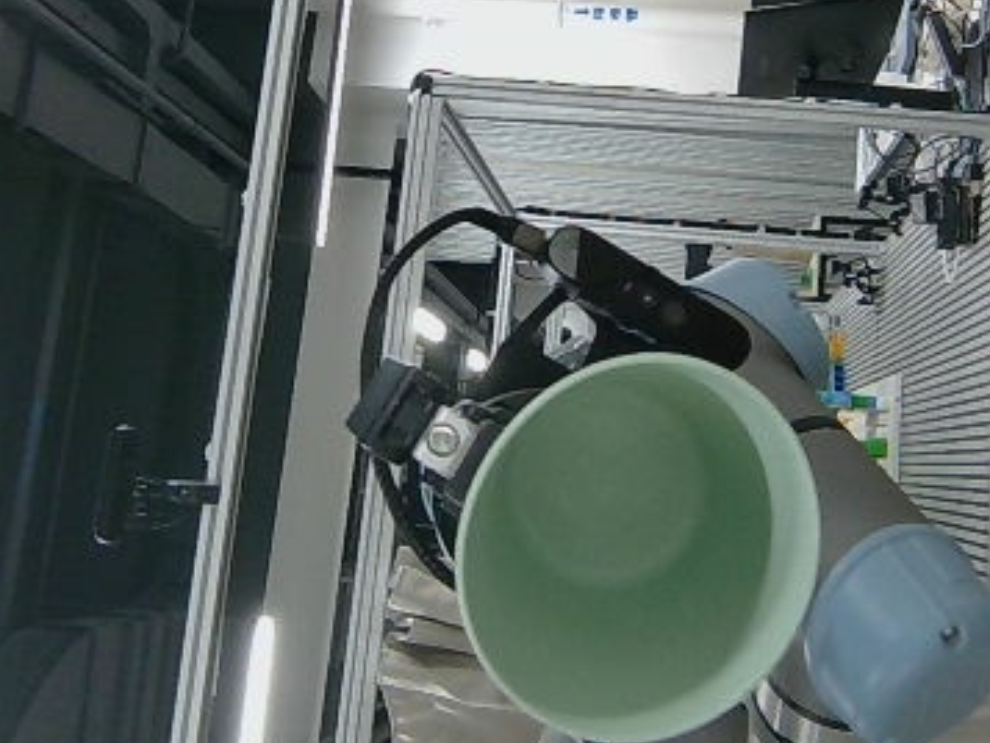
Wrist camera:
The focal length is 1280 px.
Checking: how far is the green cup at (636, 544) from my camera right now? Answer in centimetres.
Approximately 37.3 cm.
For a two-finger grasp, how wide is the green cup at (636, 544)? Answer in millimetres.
Somewhere near 88 mm.
